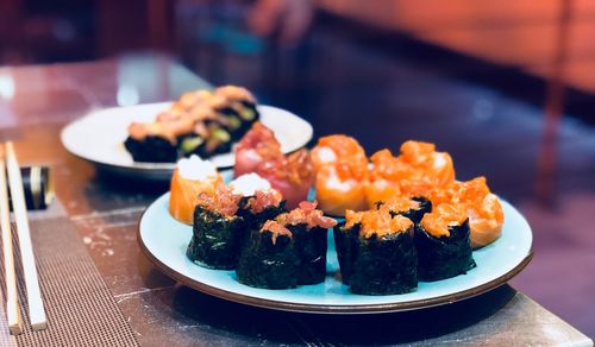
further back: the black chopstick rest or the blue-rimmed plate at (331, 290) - The black chopstick rest.
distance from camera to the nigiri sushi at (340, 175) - 0.984 metres.
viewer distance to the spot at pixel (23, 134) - 1.278 metres.
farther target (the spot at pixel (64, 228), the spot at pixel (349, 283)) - The spot at pixel (64, 228).
